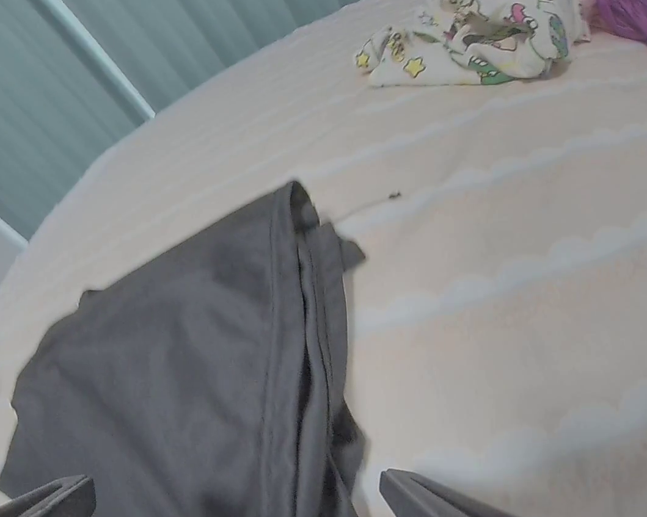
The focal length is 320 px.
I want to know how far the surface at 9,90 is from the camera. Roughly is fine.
113 cm
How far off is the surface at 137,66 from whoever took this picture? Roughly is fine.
130 cm
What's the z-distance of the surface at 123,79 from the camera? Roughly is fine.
131 cm
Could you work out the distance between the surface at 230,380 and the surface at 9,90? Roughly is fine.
216 cm
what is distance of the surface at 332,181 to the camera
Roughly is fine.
26 cm
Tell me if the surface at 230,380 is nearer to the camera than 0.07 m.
no
